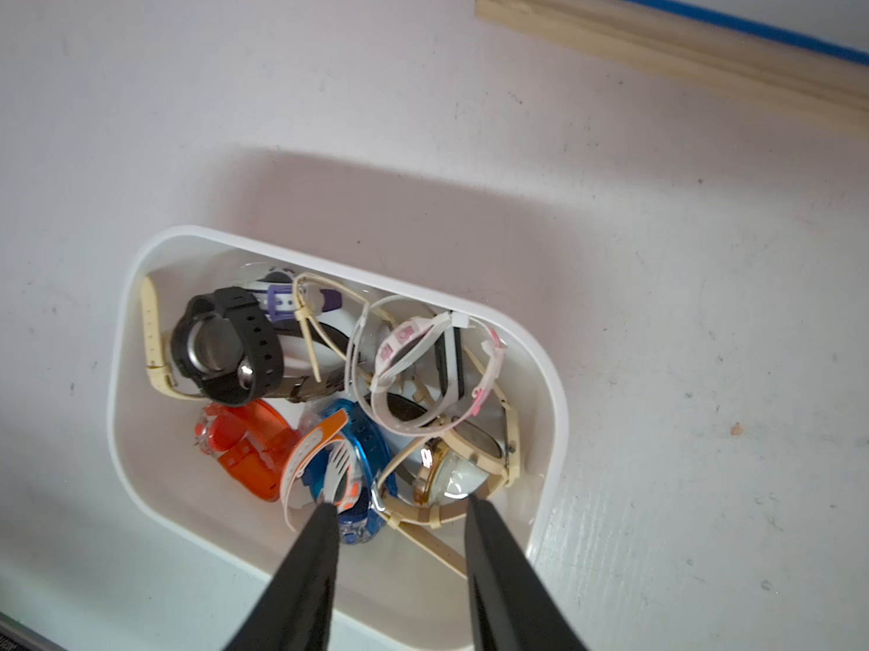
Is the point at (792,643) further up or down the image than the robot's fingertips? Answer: down
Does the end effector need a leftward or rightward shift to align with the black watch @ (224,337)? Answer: left
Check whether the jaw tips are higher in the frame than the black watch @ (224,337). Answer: no
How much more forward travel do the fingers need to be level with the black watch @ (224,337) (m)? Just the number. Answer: 0.140
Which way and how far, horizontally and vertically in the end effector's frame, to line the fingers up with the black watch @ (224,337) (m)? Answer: 0.115 left and 0.038 down
